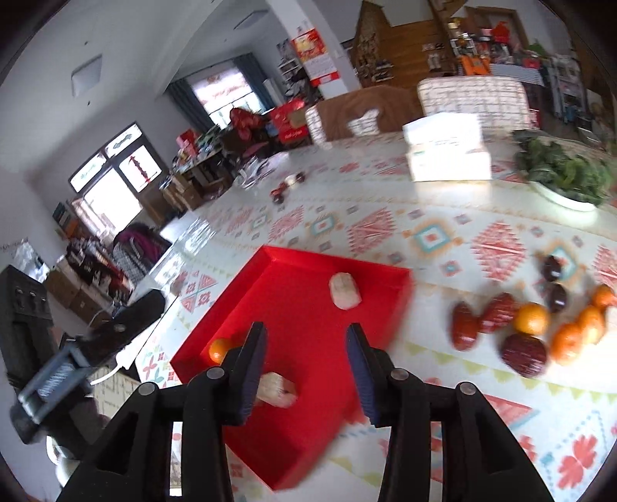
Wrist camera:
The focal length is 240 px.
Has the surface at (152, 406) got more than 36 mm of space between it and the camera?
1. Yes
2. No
1. Yes
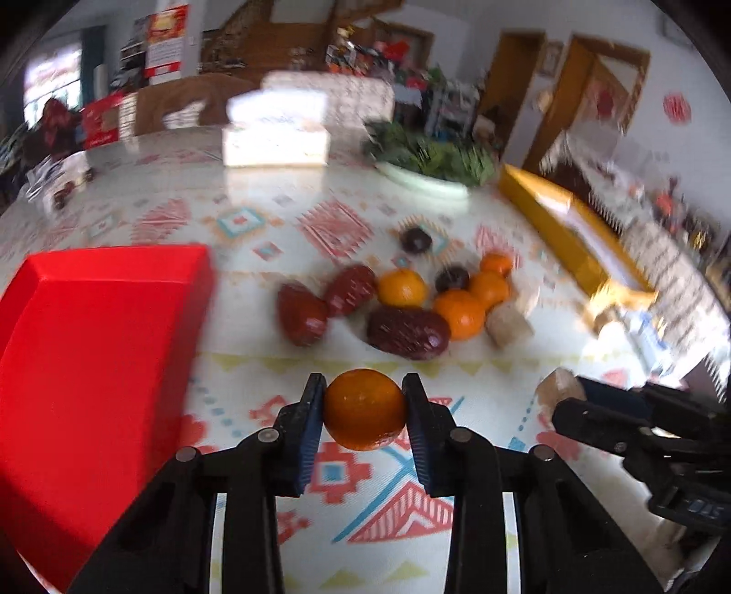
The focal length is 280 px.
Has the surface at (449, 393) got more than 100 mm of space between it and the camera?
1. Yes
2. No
1. Yes
